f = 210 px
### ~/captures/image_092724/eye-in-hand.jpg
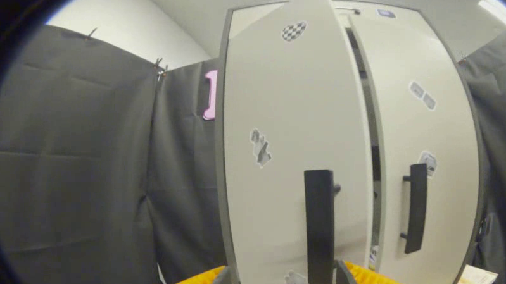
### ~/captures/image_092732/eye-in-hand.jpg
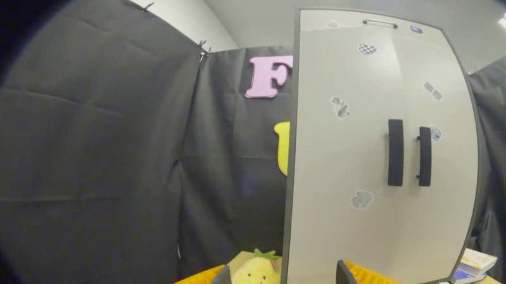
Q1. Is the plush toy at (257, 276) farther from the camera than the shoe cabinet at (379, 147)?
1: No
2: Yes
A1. 2

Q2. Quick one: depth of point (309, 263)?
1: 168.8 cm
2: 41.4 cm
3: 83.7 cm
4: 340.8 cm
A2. 2

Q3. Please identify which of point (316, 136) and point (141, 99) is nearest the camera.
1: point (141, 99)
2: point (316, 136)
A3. 2

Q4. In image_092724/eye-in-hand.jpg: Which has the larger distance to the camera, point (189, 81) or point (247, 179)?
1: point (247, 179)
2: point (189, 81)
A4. 2

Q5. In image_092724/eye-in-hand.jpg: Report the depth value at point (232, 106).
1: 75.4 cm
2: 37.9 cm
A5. 2

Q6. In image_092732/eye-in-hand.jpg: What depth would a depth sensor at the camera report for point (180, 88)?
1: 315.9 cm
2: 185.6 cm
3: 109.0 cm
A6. 3

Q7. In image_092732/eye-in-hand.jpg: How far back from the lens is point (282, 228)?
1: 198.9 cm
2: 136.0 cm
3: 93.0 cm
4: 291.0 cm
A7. 3

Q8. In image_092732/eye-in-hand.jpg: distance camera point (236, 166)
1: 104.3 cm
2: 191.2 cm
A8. 1

